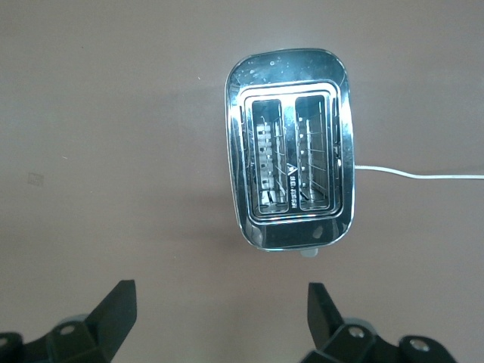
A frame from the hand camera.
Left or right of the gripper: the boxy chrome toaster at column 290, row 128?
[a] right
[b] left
[a] right
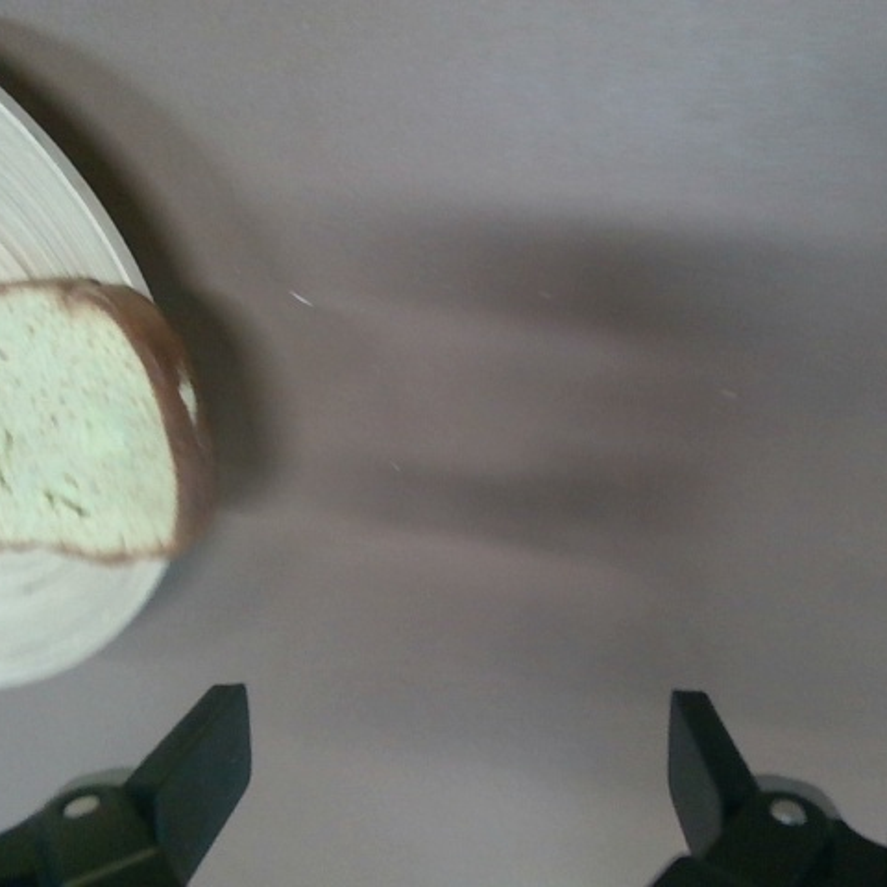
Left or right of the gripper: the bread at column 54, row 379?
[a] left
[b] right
[a] left
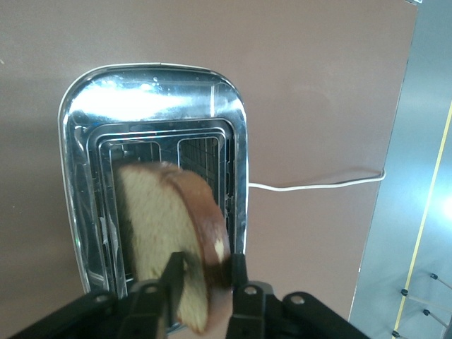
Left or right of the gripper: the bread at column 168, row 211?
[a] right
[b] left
[b] left
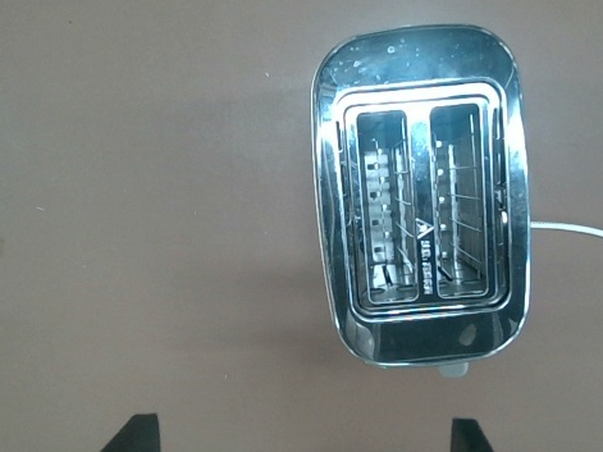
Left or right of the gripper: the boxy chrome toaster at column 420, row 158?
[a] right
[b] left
[a] right
